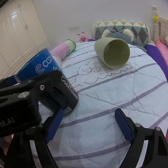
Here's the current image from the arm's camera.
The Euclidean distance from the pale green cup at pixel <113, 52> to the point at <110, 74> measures 8.0 centimeters.
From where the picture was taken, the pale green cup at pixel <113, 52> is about 20.9 centimeters away.
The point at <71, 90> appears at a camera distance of 13.4 centimeters.
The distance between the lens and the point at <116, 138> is 8.6 centimeters.
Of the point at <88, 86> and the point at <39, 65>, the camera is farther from the point at <88, 86>.
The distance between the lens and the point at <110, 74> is 18.1 centimeters.
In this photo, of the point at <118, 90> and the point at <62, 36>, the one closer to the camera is the point at <118, 90>.
